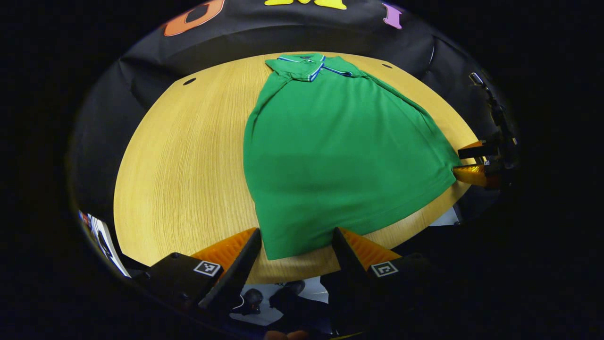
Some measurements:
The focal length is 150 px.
which one is more distant the surface at (414, 157) or the surface at (321, 64)
Answer:
The surface at (321, 64)
If you measured straight from the surface at (248, 63) to the green shirt at (339, 156) with a ruler, what would you get, in centimetres? A rough figure will do. Write numbers in words.
Answer:
Fifty centimetres
how far away is the green shirt at (339, 156) from the camera in this shot
Use centimetres. A rough figure will do. Write numbers in words.
Answer:
Seventeen centimetres
